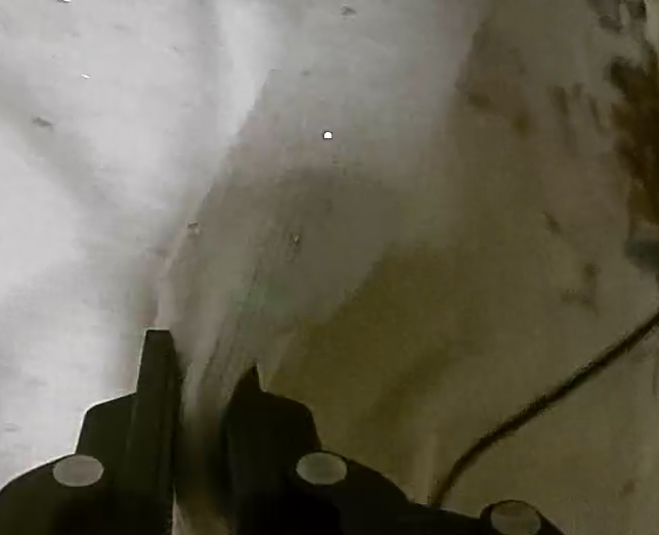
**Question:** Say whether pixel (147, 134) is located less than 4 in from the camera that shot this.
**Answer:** Nope

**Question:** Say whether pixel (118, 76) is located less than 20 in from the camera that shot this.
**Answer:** Yep

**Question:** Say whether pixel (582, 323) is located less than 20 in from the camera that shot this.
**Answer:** Yep

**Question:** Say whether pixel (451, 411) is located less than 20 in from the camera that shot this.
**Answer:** Yep

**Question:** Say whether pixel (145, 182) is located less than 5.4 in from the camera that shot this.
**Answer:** Nope

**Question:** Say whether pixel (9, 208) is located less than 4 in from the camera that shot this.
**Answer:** Nope

